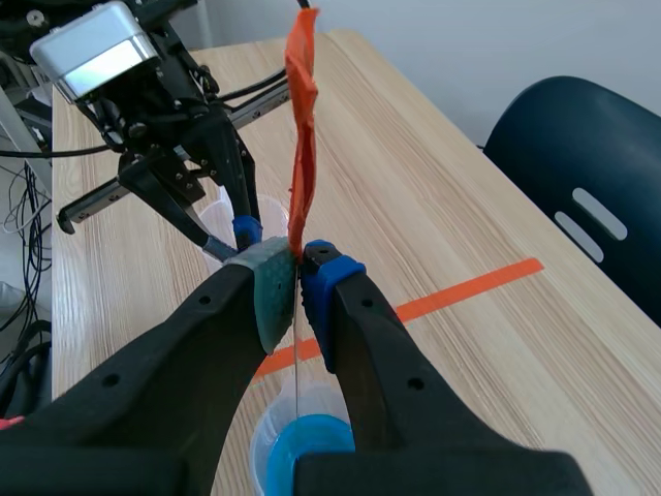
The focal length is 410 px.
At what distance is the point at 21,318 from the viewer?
3.678 ft

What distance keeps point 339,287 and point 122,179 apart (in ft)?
0.595

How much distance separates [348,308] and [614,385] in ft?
1.405

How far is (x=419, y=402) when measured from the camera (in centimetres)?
6.2

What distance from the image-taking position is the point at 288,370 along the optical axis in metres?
0.395

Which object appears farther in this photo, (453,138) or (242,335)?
(453,138)

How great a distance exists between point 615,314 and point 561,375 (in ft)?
0.362

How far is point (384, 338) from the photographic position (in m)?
0.077

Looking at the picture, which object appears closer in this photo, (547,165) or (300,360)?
(300,360)

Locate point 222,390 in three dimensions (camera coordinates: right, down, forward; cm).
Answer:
(-2.5, 3.1, 8.8)

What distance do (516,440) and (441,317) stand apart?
0.440 feet

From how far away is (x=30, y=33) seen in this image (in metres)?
0.215

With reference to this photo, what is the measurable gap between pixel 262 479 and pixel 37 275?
120.5 centimetres

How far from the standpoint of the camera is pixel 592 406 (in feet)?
1.251

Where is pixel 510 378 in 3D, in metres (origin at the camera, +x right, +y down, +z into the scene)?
(0.172, 0.131, 0.397)

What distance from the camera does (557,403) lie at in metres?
0.382

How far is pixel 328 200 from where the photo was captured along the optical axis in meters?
0.546

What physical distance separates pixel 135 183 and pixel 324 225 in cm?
30.9

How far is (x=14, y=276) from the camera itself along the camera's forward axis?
1.211m

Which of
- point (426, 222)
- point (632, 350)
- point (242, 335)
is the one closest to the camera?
point (242, 335)

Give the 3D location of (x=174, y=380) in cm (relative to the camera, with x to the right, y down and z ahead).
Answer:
(-2.8, 2.3, 7.0)

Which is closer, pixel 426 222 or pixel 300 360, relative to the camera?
pixel 300 360

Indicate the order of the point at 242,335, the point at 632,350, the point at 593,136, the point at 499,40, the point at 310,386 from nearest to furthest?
the point at 242,335 → the point at 310,386 → the point at 632,350 → the point at 593,136 → the point at 499,40
